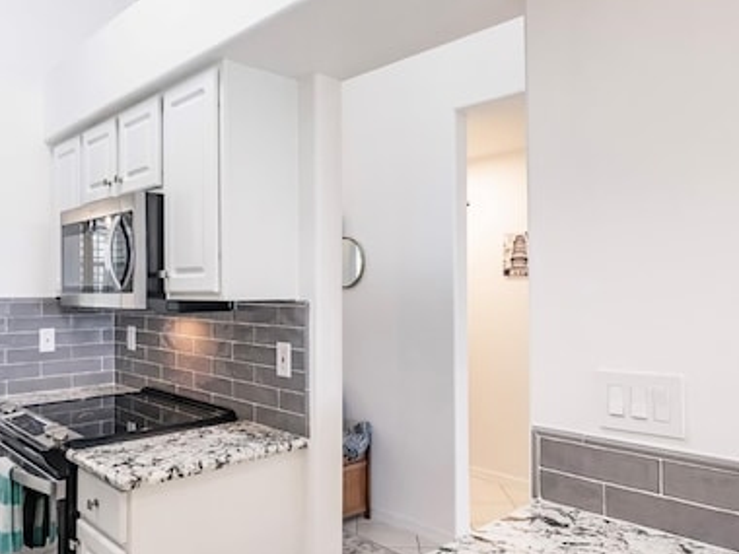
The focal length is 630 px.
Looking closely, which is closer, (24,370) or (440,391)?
(24,370)

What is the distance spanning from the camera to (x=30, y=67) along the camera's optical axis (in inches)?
112

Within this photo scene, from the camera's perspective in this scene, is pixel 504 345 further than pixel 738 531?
Yes

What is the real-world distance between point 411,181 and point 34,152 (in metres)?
1.92

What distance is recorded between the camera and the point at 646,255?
4.26 ft

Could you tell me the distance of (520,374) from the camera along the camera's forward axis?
4.38 meters

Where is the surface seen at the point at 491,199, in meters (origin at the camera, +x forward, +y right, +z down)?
(4.61, 0.88, -0.56)

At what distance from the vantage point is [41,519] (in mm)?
1906

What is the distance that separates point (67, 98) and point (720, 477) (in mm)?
2695

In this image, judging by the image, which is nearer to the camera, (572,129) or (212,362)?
(572,129)

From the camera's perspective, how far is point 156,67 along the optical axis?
2.10 metres

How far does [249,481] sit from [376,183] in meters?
2.21

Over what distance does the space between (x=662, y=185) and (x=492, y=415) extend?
11.5 feet

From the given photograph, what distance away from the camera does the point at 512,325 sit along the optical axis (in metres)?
4.46

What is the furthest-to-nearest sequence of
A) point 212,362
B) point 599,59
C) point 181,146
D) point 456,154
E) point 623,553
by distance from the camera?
point 456,154 > point 212,362 > point 181,146 > point 599,59 > point 623,553

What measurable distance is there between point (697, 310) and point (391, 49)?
111 cm

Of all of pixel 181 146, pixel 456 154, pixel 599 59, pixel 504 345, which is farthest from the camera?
pixel 504 345

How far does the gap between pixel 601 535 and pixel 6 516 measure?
1.83 metres

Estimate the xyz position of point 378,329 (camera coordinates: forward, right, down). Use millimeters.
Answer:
(3715, 47, 313)

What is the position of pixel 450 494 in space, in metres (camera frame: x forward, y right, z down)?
(3.33, 0.42, 1.16)

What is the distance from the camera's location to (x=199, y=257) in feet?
6.72

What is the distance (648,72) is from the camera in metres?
1.31

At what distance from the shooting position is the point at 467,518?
3.42 meters
